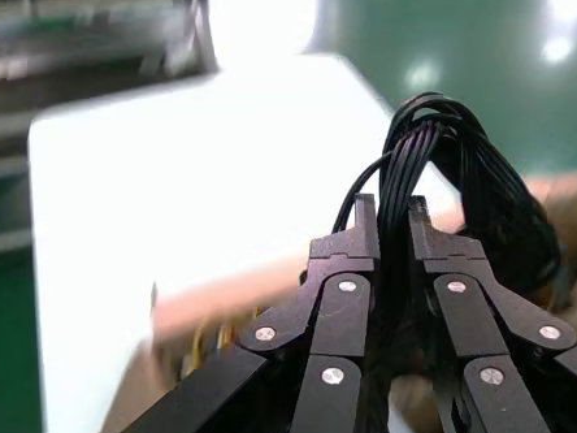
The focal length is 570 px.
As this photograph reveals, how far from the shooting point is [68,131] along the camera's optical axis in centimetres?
94.1

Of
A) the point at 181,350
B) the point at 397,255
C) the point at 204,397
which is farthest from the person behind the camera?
the point at 181,350

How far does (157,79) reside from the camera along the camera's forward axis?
1560 mm

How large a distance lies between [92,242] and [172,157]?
17.5cm

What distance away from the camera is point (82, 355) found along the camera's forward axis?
2.139 feet

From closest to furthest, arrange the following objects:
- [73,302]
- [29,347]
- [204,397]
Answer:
[204,397]
[73,302]
[29,347]

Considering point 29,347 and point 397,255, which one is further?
point 29,347

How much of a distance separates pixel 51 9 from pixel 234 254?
81.7 cm

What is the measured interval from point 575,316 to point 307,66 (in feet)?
2.486

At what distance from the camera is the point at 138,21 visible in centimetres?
177.4

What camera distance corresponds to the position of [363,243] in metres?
0.133

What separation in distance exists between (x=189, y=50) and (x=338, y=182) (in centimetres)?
101.1

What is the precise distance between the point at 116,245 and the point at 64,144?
25.2 cm

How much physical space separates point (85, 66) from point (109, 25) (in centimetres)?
21.2

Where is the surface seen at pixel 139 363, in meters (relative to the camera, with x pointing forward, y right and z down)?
(0.337, -0.084, 0.084)

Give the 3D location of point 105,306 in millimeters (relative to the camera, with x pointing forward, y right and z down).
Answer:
(696, -212, 105)

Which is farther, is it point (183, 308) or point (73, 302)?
point (73, 302)

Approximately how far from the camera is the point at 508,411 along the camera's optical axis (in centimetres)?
8.0

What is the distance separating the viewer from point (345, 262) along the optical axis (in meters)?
0.126

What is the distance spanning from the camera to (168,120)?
0.938 metres

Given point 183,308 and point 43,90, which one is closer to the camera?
point 183,308

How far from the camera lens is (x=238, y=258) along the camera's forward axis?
71.4 centimetres

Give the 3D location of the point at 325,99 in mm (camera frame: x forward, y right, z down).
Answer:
(943, 64, -195)
